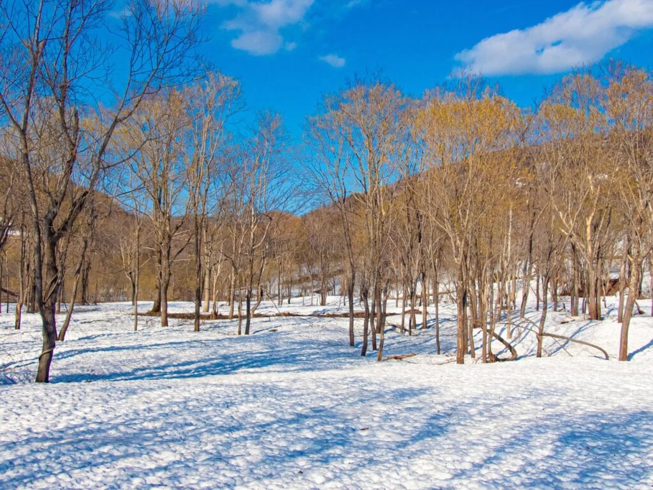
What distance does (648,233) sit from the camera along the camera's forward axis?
15695 millimetres

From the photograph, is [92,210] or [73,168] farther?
[92,210]

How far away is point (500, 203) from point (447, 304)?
69.9 ft

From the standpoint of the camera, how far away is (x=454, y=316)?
2870 cm

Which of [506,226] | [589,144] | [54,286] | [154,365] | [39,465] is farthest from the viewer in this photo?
[506,226]

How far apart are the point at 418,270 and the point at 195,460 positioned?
1853cm

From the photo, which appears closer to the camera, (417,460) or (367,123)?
(417,460)

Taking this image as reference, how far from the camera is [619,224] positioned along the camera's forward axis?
27.6m

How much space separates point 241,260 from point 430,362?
35.6 feet

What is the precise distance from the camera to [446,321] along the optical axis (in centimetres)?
2625

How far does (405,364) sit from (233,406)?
771 cm

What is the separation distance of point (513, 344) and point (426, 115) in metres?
11.6

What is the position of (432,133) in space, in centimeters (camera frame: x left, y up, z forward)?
(-324, 341, 1380)

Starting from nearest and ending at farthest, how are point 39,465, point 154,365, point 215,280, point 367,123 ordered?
point 39,465, point 154,365, point 367,123, point 215,280

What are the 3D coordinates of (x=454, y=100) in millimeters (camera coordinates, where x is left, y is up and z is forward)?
(-3876, 4357, 13648)

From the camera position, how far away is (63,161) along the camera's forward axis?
31.3 feet

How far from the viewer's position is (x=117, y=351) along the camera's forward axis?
1366 cm

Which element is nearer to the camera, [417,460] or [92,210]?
[417,460]

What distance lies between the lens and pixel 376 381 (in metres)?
8.78

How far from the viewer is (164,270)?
72.1 ft

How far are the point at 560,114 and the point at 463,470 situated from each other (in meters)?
18.5

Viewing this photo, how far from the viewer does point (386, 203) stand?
1672 cm

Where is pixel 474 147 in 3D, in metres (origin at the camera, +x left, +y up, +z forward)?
(-4.33, 2.86, 13.22)
